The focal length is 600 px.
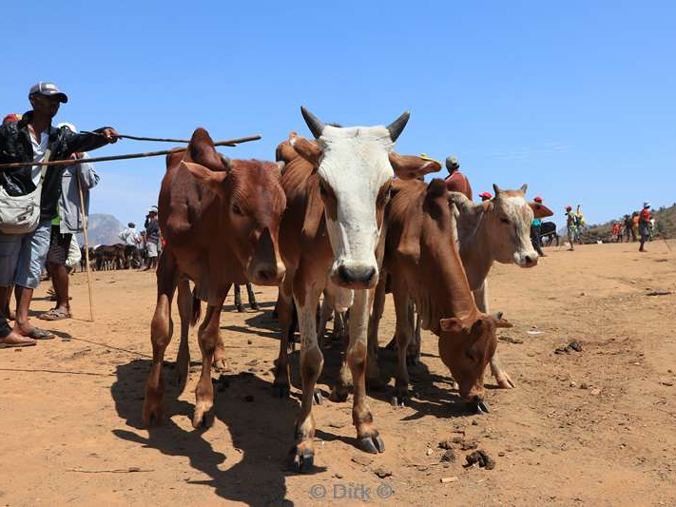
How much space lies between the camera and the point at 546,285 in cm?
1386

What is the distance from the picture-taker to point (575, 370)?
6.73 meters

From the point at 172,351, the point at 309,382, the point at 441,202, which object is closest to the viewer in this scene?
the point at 309,382

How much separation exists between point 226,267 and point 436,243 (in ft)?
6.94

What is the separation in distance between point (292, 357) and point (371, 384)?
1485mm

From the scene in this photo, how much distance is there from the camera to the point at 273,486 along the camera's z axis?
12.4ft

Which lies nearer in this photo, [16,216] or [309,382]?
[309,382]

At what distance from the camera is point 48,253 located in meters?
8.49

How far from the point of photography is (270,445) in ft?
14.7

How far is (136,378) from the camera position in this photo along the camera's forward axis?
19.2 feet

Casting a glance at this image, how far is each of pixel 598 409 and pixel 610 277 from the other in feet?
36.5

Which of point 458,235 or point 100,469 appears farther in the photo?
point 458,235

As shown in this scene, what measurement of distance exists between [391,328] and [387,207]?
3.22m

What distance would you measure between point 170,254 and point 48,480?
2.01 metres

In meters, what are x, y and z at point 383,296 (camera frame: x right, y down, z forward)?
(0.54, 0.50, 7.07)

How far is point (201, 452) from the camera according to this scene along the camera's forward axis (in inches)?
166

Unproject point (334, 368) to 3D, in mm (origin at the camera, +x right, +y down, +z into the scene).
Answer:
(-42, 1322, 6906)

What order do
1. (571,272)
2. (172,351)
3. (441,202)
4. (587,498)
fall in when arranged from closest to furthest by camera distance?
(587,498)
(441,202)
(172,351)
(571,272)

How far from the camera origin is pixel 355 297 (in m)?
4.71

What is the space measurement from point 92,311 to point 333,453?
619 cm

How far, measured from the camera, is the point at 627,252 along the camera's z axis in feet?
73.3

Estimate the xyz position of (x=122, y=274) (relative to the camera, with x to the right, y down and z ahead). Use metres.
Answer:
(-6.73, 0.65, 18.95)

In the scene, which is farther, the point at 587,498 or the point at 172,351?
the point at 172,351
